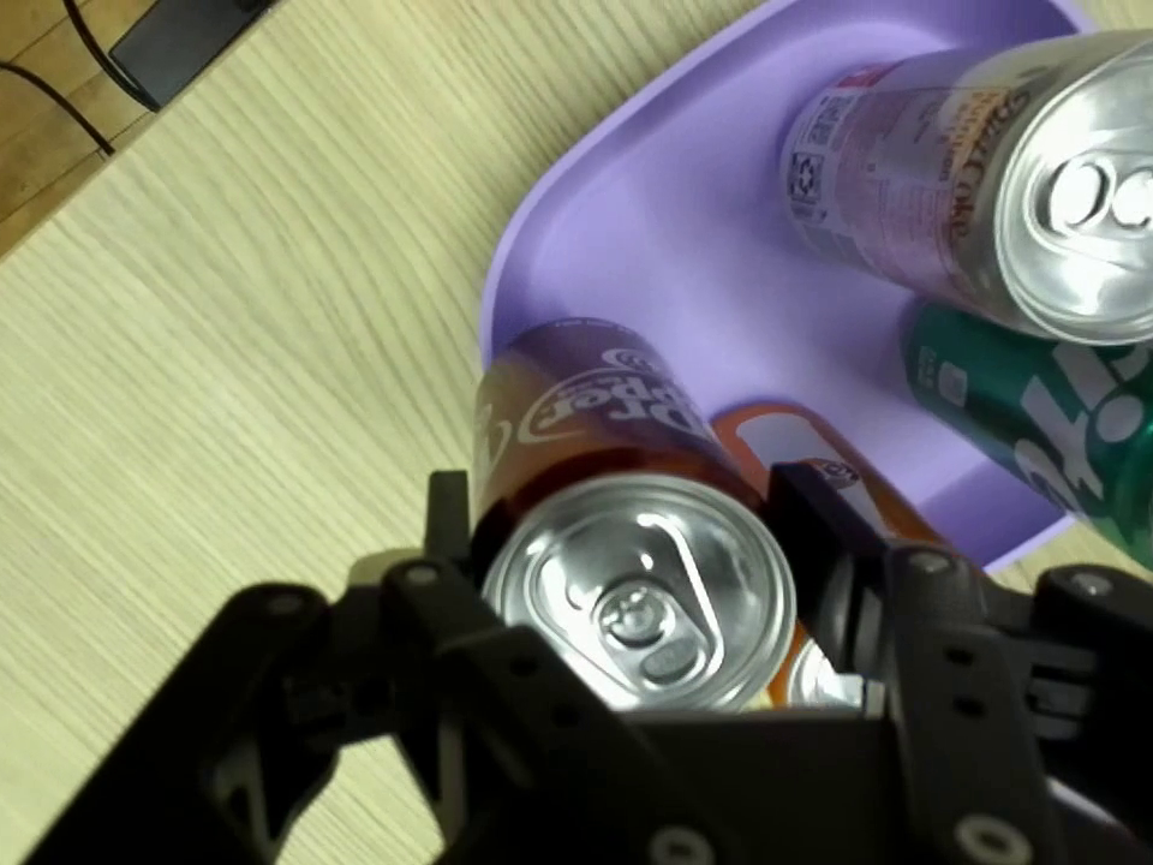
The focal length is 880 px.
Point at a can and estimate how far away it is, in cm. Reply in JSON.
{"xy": [999, 178], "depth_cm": 15.8}
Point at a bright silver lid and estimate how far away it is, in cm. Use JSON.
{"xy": [641, 568], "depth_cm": 14.7}
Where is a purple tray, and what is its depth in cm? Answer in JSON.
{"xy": [652, 244], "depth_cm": 26.5}
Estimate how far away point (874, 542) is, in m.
0.134
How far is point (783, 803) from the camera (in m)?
0.082
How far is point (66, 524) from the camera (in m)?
0.297
